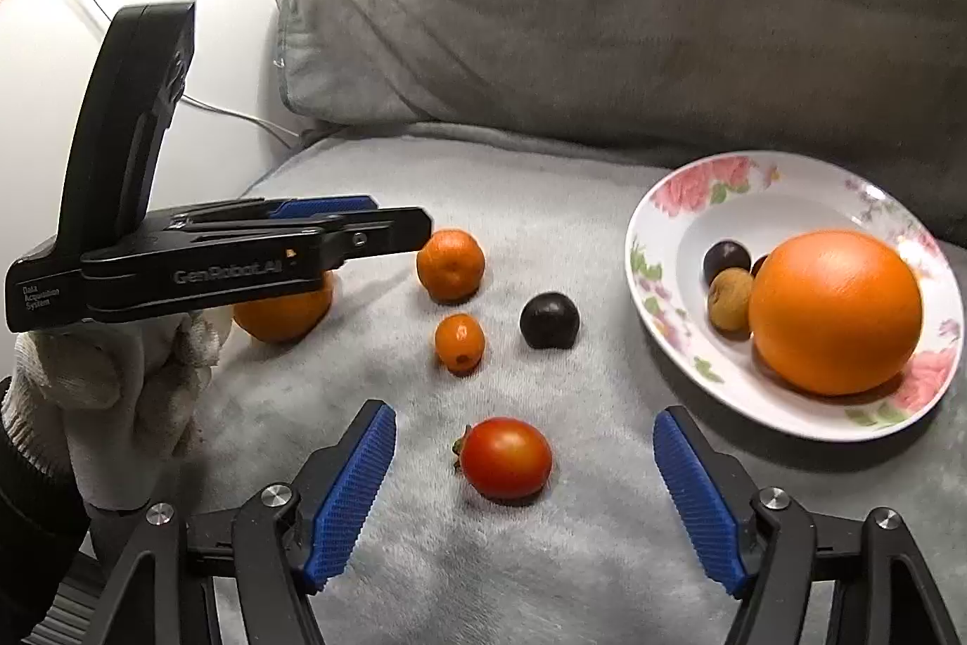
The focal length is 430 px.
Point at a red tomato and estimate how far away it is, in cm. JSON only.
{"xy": [503, 454], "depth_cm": 14.4}
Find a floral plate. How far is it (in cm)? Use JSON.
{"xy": [757, 200], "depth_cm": 21.8}
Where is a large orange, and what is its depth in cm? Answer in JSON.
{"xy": [835, 311], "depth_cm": 11.7}
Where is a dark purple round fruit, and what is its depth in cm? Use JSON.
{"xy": [726, 254], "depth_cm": 18.8}
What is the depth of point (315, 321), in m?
0.24
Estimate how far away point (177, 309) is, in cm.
9.6
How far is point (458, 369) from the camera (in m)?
0.20
